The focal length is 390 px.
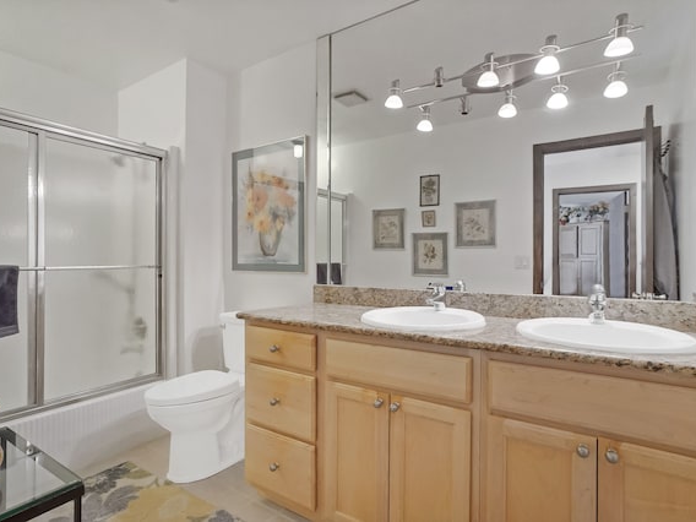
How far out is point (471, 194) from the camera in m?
1.80

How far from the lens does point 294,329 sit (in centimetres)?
158

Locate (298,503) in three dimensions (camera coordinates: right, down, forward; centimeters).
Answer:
(-20, 98, 157)

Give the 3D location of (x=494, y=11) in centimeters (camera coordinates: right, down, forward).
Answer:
(66, -113, 175)

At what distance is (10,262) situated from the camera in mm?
2110

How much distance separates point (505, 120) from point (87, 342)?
267 cm

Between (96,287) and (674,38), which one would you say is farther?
(96,287)

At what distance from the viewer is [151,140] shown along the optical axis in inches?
107

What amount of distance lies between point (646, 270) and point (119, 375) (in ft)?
9.37

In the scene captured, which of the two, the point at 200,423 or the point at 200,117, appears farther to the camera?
the point at 200,117

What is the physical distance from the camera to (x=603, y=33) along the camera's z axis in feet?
4.89

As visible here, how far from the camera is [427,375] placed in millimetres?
1270

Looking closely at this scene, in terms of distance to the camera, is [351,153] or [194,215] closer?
[351,153]

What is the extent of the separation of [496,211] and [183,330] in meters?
2.02

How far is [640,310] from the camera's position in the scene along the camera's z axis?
141 cm

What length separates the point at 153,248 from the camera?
8.46 feet

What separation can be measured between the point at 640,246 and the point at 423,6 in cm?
148

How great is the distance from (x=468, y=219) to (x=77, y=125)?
107 inches

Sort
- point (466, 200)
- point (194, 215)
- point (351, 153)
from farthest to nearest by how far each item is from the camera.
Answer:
1. point (194, 215)
2. point (351, 153)
3. point (466, 200)

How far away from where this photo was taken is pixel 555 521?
106 centimetres

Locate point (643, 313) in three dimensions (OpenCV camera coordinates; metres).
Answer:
(1.09, 0.19, 1.40)

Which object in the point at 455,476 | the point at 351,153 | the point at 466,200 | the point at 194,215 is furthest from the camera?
the point at 194,215

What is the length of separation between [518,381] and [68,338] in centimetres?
250
